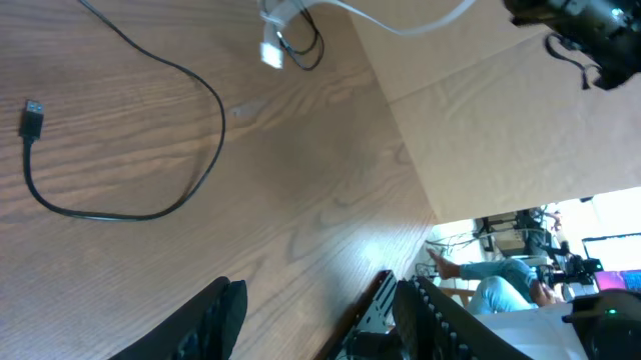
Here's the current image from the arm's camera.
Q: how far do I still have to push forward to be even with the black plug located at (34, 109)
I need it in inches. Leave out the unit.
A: 10.3
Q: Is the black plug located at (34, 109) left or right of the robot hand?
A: left
